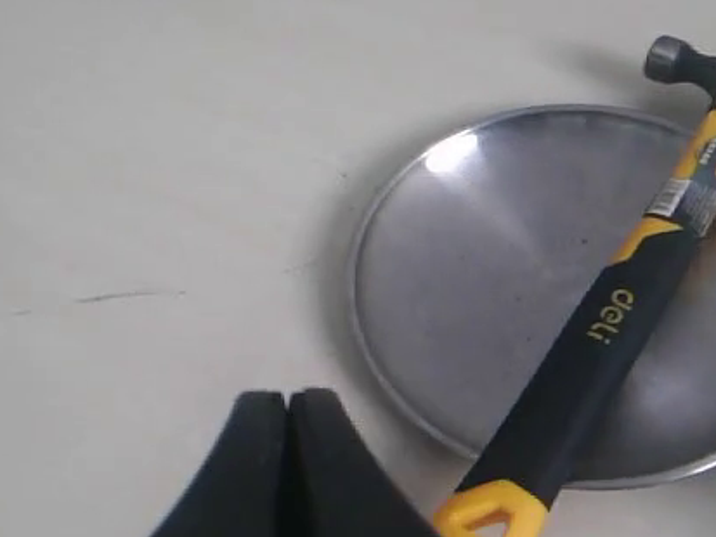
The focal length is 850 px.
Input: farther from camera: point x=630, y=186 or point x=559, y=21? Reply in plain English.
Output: Point x=559, y=21 is further away.
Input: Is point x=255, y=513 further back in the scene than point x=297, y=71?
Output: No
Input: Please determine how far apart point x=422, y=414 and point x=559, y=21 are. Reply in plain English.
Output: About 25.9 centimetres.
